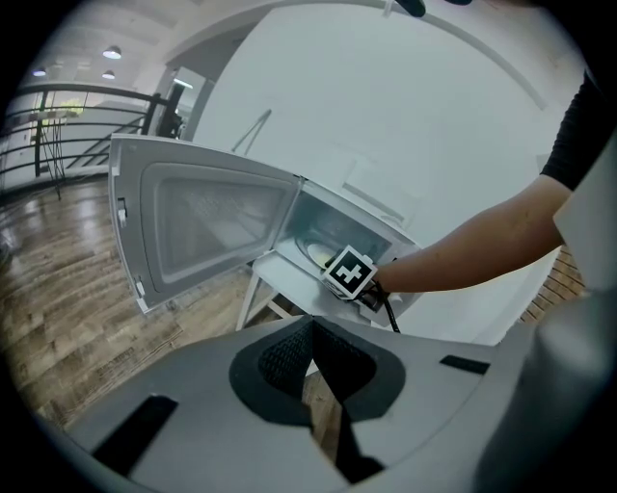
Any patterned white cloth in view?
No.
Estimate depth: the white stand. In m, please.
Around 0.356 m.
